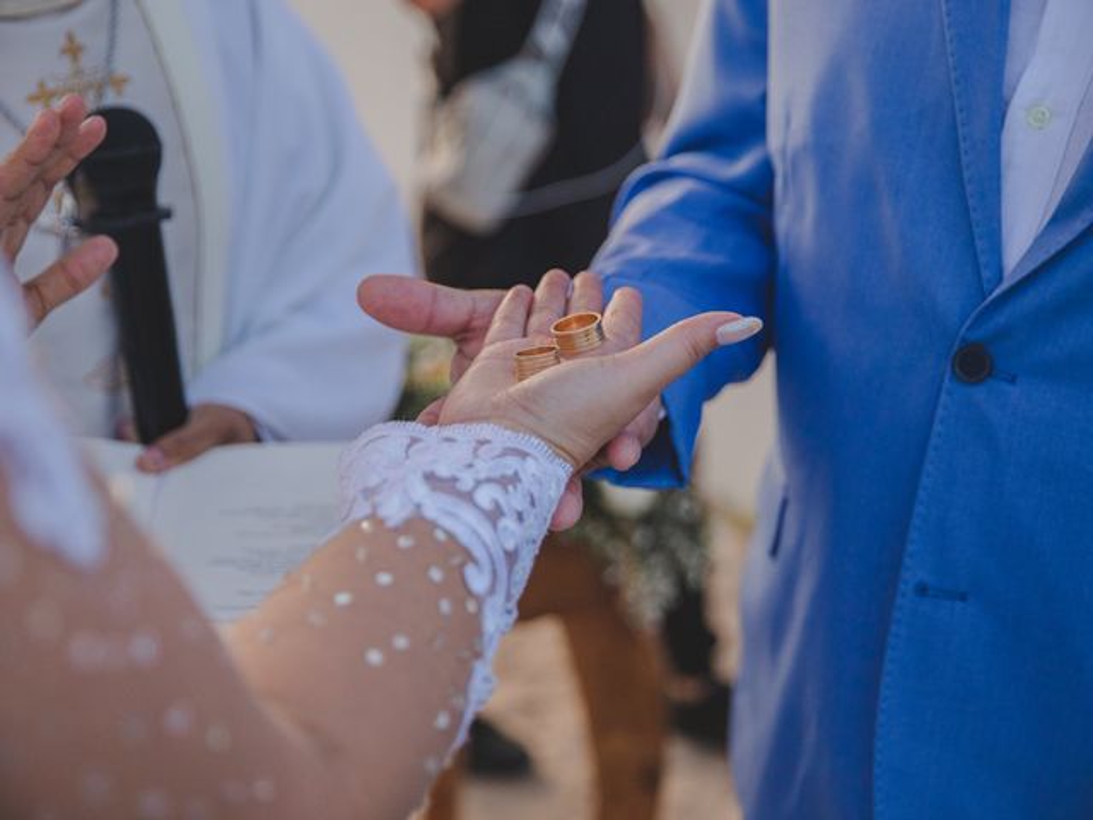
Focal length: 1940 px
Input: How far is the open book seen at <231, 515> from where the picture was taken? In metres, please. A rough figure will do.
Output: Maybe 1.08 m.
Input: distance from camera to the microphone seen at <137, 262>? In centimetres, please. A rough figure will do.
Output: Around 110 cm.
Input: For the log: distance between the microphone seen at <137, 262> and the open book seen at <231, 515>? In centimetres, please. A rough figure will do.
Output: Looks like 15 cm.
